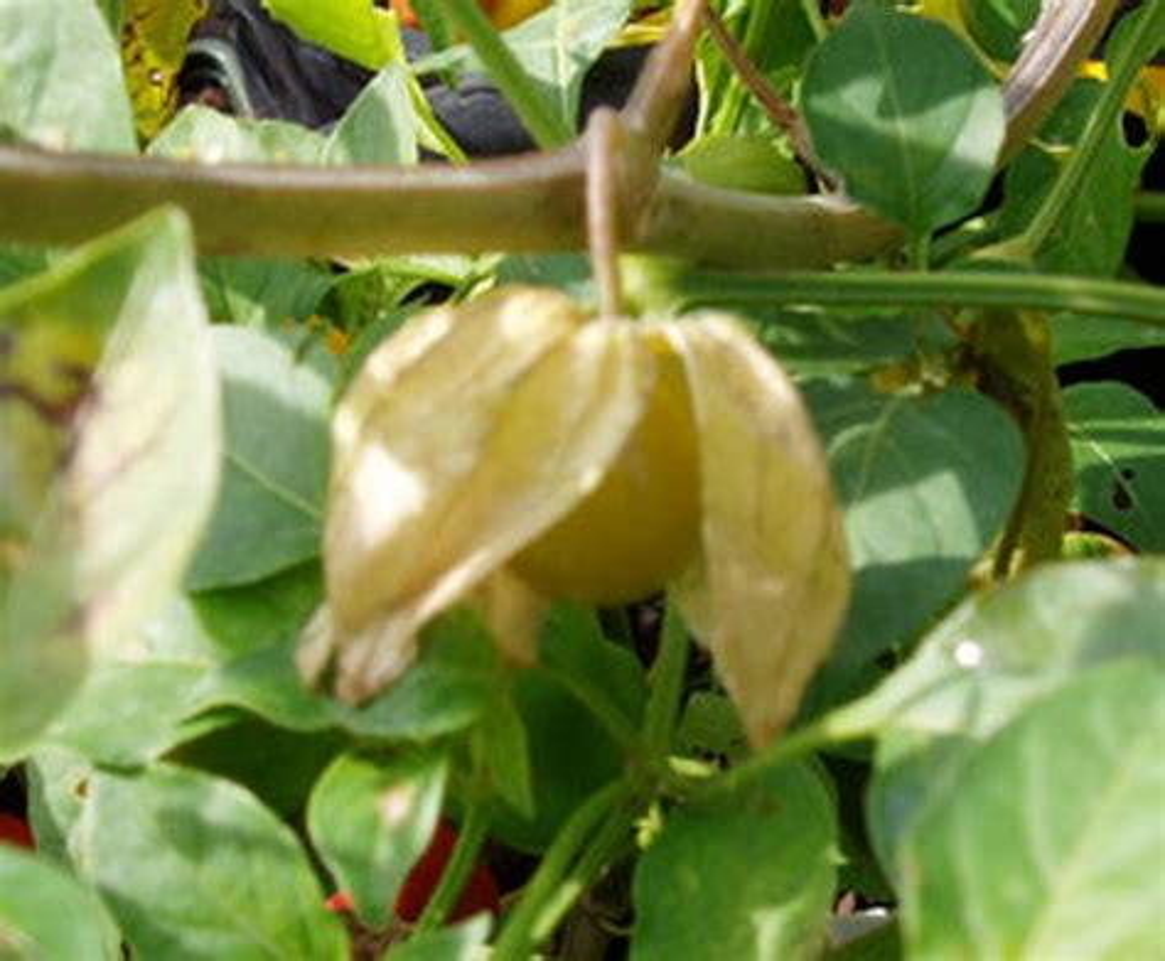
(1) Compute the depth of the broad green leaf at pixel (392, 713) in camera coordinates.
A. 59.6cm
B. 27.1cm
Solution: B
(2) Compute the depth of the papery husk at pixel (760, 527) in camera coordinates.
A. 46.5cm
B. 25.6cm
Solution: B
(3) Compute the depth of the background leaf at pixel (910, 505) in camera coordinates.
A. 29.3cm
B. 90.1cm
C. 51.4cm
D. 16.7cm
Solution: A
